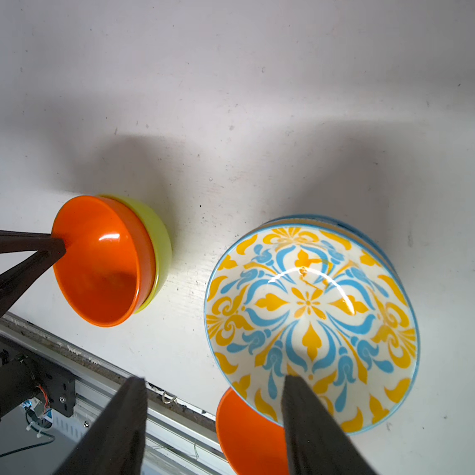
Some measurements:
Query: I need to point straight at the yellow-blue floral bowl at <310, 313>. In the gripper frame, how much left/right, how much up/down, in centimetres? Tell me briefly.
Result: Move 6.9 centimetres right and 5.2 centimetres down.
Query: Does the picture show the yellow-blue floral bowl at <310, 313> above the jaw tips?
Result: Yes.
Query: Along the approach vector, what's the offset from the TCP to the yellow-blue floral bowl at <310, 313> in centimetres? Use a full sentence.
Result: Moving straight along its axis, the tool tip reaches the level of the yellow-blue floral bowl at <310, 313> after 9.5 centimetres.
